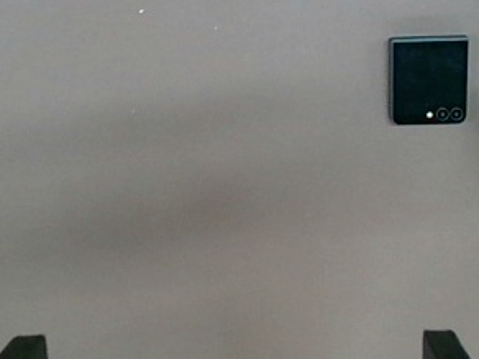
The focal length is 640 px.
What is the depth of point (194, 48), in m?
0.61
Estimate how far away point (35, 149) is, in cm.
63.9
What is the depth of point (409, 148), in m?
0.62
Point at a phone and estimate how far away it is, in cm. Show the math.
Position in the image: (428, 81)
Opposite edges: (428, 36), (428, 123)
Size in pixels = 123 - 36 = 87 px
True size ≈ 8.3 cm
Distance = focal length × true size / size in pixels = 640 × 8.3 / 87 = 61.1 cm
